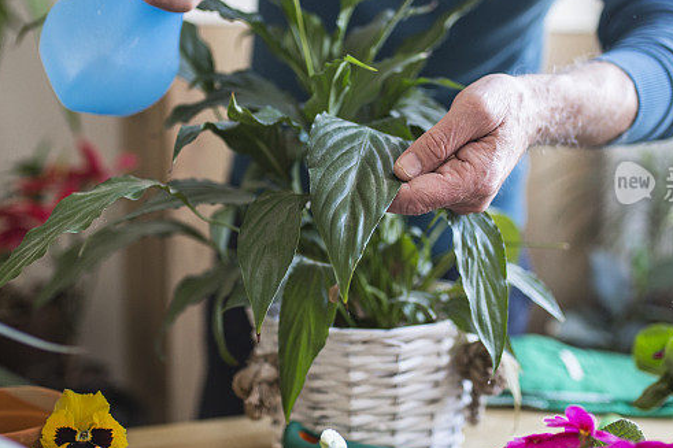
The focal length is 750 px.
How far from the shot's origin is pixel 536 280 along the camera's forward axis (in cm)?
71

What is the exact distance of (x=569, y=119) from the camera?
0.71 m

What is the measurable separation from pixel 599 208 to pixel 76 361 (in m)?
1.39

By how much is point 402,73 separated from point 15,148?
1486 millimetres

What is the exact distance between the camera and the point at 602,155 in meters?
2.03

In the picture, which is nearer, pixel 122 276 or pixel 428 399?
pixel 428 399

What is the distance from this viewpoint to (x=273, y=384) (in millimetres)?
686

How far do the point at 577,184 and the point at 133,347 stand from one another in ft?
4.19

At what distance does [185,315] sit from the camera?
1.69m

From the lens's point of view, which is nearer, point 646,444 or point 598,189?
point 646,444

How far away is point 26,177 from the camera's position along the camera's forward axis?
65.7 inches

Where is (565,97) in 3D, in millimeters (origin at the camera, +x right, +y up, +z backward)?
(212, 117, -682)

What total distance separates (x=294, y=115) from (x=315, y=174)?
197 millimetres

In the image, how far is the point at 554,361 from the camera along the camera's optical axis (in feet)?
3.24

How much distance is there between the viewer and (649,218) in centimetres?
200

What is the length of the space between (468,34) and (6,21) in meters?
1.05

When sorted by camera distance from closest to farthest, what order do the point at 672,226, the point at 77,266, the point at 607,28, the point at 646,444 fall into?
the point at 646,444 → the point at 77,266 → the point at 607,28 → the point at 672,226

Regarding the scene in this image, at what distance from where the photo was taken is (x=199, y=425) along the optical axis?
850 mm

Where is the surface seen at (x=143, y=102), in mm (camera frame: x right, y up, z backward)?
(-177, 113, -695)

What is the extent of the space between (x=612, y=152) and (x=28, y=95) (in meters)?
1.53

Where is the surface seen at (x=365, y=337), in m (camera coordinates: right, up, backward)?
(0.02, -0.10, -0.64)

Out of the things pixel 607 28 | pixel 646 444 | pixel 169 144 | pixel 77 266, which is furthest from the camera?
pixel 169 144

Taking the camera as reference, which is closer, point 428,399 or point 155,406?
point 428,399
